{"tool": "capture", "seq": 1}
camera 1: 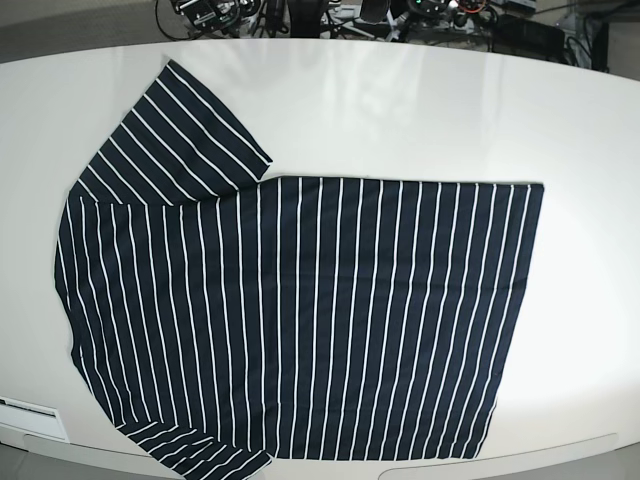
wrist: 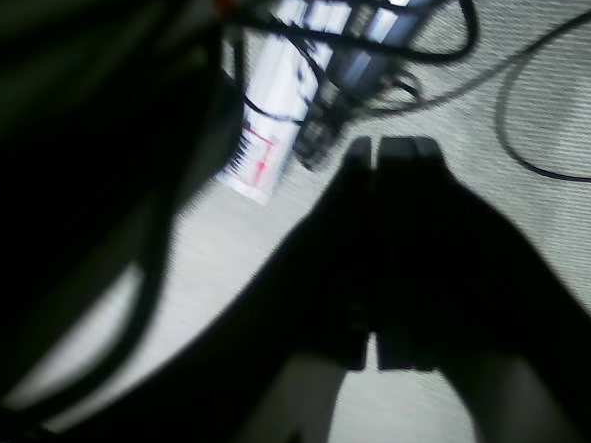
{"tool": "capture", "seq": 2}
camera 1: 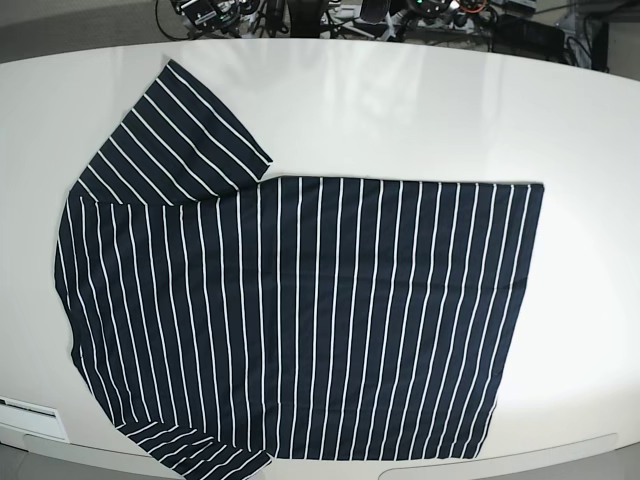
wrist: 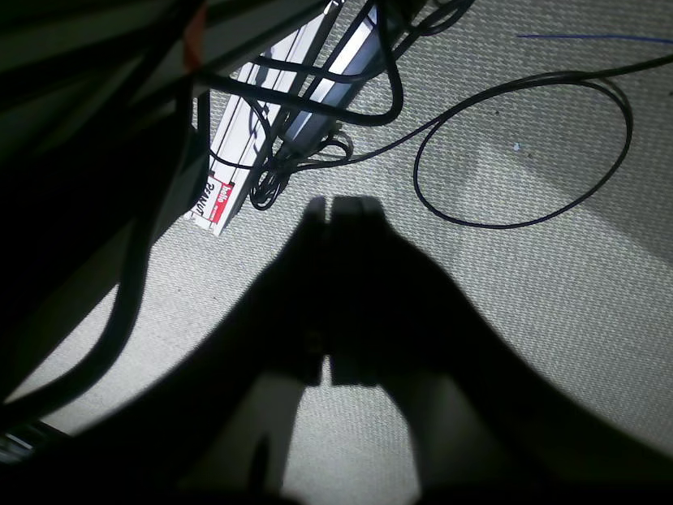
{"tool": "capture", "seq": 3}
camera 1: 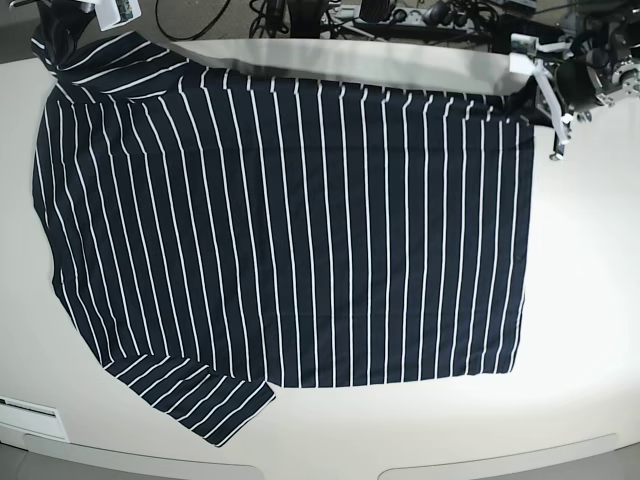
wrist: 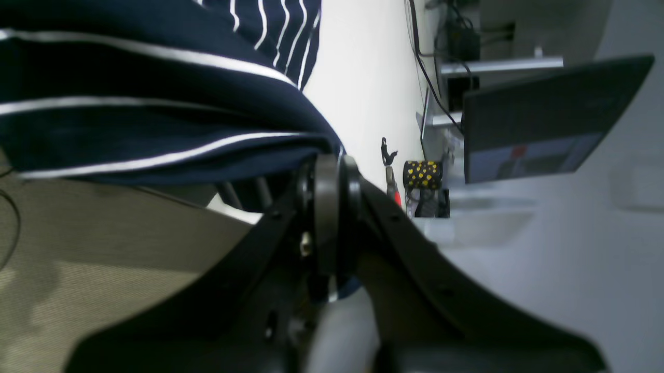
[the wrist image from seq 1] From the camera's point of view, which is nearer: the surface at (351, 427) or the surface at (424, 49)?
It looks like the surface at (424, 49) is nearer.
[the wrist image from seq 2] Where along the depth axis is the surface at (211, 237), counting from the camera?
I'd say 73.6 cm.
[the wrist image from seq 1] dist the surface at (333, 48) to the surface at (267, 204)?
Estimated: 25.8 cm.
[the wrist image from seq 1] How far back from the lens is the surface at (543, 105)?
Around 53.0 cm.
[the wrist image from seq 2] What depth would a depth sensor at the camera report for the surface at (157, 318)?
Around 91.0 cm.
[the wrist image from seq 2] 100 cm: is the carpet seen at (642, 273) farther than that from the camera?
No
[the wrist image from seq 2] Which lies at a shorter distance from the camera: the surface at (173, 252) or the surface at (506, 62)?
The nearer one is the surface at (506, 62).
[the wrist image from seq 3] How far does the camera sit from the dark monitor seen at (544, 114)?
Somewhere near 85.4 cm.
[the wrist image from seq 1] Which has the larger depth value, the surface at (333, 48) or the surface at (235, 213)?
The surface at (235, 213) is deeper.
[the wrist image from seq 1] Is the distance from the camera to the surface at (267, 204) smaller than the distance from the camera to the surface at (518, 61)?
No
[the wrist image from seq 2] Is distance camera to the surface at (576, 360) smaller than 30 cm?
No
